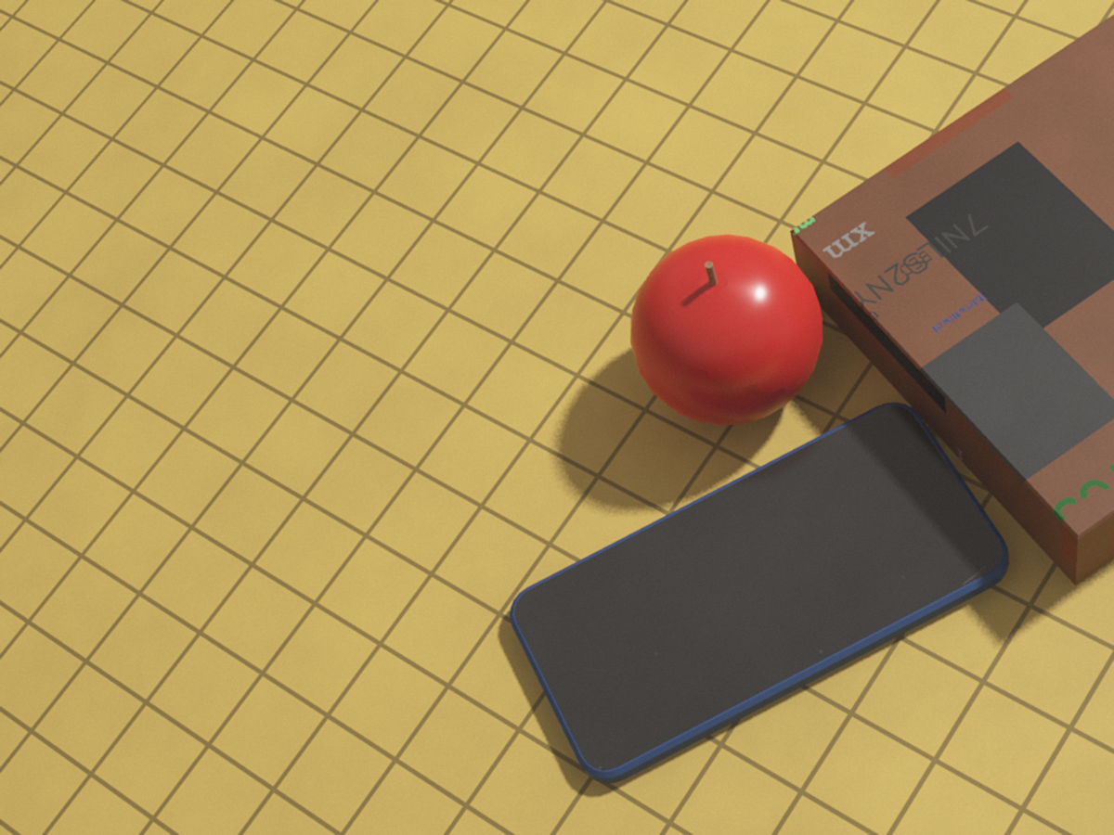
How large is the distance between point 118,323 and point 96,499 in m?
0.073

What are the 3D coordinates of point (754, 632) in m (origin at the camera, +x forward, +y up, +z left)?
(0.589, -0.066, -0.061)

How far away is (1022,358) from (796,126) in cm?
14.6

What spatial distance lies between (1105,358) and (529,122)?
24.1 cm

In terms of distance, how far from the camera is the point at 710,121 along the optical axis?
698 millimetres

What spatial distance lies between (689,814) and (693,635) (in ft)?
0.179

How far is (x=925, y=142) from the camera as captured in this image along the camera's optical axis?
0.632 metres

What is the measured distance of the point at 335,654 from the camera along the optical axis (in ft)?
2.052

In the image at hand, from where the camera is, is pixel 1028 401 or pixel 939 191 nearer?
pixel 1028 401

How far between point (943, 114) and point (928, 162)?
0.189 ft

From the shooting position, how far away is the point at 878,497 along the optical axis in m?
0.602

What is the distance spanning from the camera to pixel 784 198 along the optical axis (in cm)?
67.5

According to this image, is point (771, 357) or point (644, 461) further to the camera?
point (644, 461)

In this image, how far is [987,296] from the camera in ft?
1.965

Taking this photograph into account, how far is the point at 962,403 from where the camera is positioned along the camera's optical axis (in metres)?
0.583

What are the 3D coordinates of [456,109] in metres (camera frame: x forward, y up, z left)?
(0.727, 0.117, 0.038)

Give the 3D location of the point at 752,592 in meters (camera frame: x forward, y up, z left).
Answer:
(0.596, -0.054, -0.061)

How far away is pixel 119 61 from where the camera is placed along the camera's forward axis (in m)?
0.777

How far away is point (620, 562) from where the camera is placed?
0.610m

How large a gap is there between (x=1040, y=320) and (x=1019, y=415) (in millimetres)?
34
